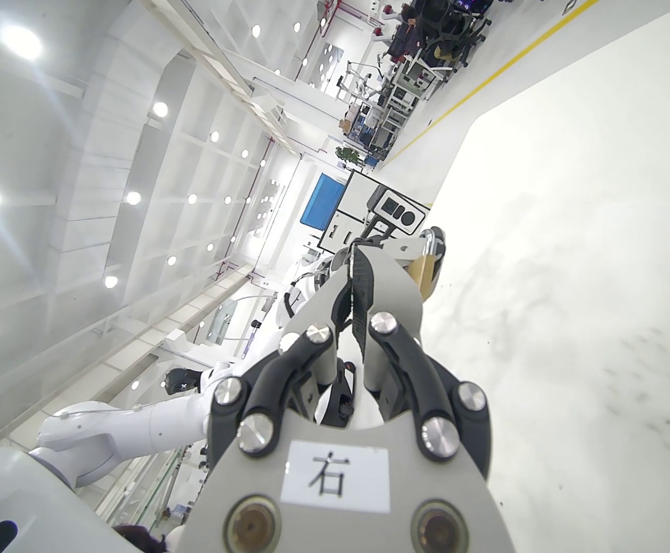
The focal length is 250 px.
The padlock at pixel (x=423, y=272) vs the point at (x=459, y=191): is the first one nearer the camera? Yes.
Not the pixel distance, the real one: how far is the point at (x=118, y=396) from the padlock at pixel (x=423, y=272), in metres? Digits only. 5.3
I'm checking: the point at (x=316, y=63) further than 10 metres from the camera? No.
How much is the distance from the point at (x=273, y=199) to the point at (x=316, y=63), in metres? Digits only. 3.3
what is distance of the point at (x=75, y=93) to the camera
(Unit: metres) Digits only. 2.1
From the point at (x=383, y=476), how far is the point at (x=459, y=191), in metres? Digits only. 0.5
